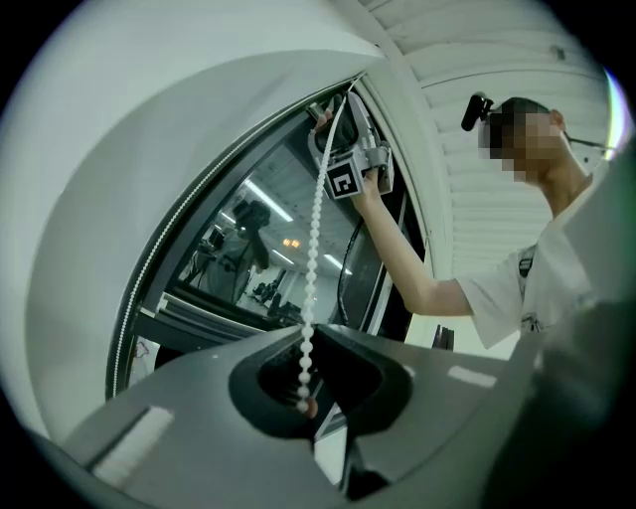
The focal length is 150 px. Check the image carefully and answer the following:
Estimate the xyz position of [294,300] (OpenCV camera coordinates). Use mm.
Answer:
(-61, 144, 433)

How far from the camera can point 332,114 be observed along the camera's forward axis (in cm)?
19.3

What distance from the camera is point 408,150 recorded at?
0.853 meters

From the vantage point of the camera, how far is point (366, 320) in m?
0.656

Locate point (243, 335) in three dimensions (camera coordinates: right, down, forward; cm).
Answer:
(-17.3, 20.3, 31.8)

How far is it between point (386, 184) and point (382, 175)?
2.0 centimetres

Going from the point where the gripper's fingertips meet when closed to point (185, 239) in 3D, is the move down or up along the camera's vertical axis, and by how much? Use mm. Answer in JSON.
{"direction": "up", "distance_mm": 78}

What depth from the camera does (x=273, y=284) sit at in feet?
1.269

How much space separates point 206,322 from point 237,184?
1.007ft

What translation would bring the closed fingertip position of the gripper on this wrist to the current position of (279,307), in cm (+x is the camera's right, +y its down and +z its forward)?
(-10.7, 10.1, 29.0)

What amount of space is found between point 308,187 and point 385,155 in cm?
27.9

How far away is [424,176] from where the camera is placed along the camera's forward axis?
3.203 feet

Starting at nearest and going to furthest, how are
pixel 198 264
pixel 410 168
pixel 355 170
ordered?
pixel 355 170 → pixel 198 264 → pixel 410 168

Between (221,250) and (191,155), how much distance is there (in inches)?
7.89

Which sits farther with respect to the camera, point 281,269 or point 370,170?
point 281,269

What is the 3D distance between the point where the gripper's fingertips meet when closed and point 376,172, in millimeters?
252

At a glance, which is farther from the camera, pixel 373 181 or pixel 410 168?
pixel 410 168

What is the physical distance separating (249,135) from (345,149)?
23.3cm

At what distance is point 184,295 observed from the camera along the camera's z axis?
0.245m

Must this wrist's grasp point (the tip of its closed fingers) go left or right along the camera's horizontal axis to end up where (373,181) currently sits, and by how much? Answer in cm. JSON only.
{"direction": "right", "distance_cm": 9.5}

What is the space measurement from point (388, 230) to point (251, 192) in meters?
0.308

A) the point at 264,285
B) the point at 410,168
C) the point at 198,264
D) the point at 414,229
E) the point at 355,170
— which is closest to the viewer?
the point at 355,170

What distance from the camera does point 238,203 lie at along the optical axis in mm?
311

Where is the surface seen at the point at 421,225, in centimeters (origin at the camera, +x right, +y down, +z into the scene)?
(106.0, -27.2, 129.6)

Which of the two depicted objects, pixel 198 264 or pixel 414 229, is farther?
pixel 414 229

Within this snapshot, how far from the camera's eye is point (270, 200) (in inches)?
14.28

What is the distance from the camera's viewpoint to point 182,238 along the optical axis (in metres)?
0.224
